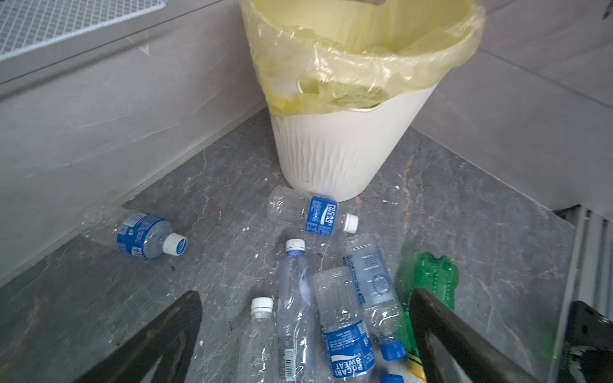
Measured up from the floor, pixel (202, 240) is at 0 millimetres.
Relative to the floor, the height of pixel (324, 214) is 63 millimetres.
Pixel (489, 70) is 152 millimetres above the floor.
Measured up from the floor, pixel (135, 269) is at 0 millimetres.
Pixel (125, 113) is 125 millimetres above the floor.
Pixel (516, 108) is 111 millimetres above the floor.
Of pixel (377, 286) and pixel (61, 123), pixel (377, 286) is lower.
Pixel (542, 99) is 145 millimetres above the floor.
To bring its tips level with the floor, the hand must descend 292 millimetres.
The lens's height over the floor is 399 millimetres.
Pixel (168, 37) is 201 millimetres above the floor.
